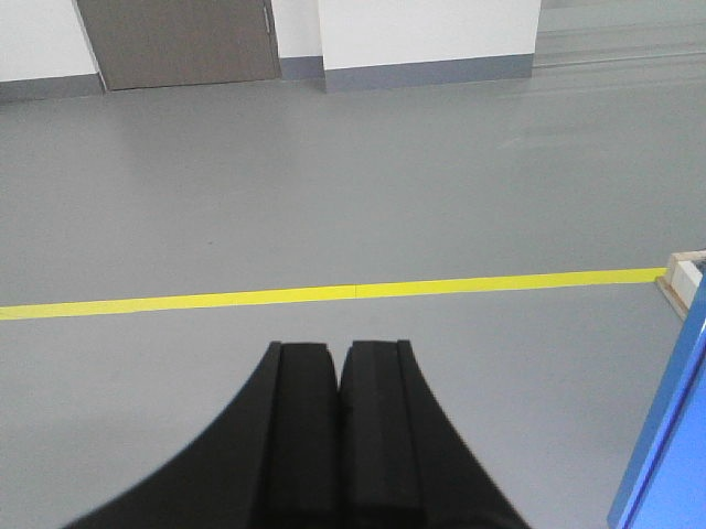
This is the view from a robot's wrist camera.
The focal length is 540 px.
What distance separates the spot at (23, 484) from the camera? approximately 3.6 feet
does the spot at (551, 234) sit further than 12 feet away from the lens no
Tell me the distance between the camera and the spot at (106, 214). approximately 6.2 feet
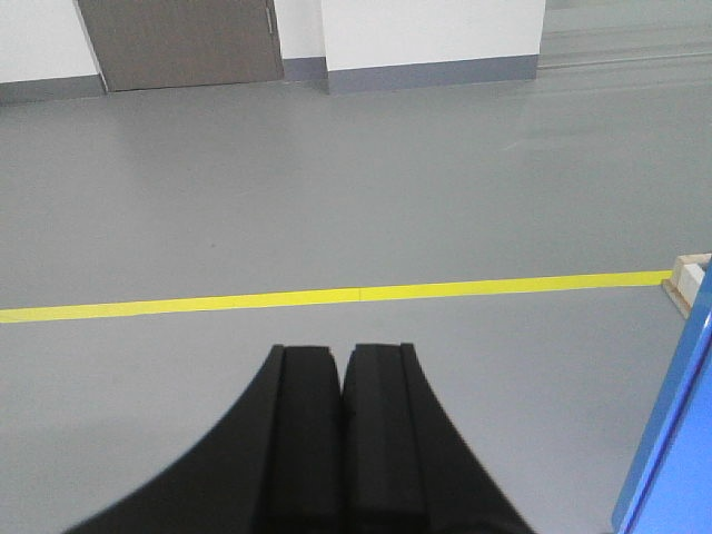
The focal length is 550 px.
What distance separates the spot at (496, 425) from the camera? approximately 3.6 feet
does the spot at (329, 518) sit further than 0.4 feet away from the lens no
Tell me the distance between the camera and the spot at (226, 379). approximately 4.1 feet
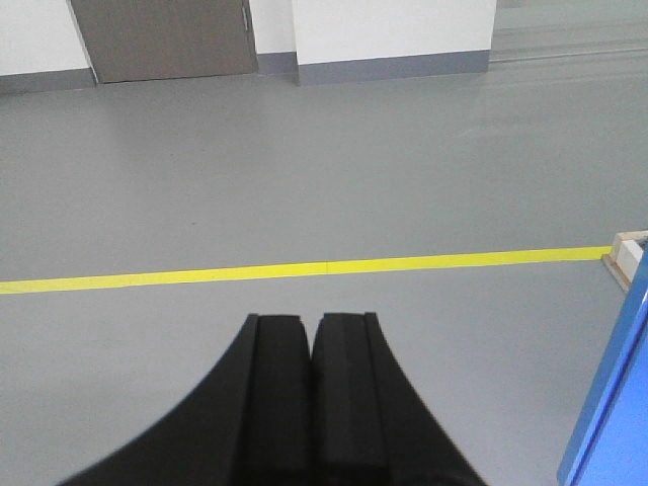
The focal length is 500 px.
What distance separates the spot at (488, 215) from the camera? approximately 5.2 feet
does the spot at (145, 368) sit further than 3 feet away from the lens yes
Tell me the distance between the camera and the spot at (220, 74). approximately 9.2 feet
